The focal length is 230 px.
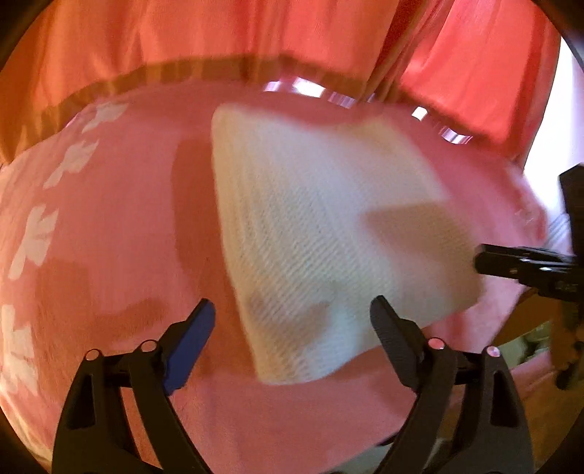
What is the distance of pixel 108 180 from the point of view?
22.6 cm

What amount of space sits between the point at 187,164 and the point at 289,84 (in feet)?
1.16

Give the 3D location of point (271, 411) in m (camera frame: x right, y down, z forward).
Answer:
(-0.014, 0.128, 0.132)

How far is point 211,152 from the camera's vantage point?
11.52 inches

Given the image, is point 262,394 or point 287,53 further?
point 287,53

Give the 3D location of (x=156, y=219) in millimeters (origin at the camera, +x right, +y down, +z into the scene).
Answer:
(-144, -21, 215)

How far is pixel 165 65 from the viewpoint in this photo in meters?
0.30

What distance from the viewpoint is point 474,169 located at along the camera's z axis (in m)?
0.57

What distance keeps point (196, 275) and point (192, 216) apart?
0.07 metres

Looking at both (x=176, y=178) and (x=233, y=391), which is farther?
(x=176, y=178)

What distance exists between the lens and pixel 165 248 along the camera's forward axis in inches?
7.75

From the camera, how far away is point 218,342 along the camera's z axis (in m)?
0.16

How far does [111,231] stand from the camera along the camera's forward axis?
0.627 feet

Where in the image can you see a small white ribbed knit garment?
(321, 233)

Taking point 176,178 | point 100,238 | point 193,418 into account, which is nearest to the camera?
point 193,418

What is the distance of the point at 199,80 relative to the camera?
0.37 m

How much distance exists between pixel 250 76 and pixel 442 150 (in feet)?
1.88

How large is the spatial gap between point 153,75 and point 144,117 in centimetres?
11.8
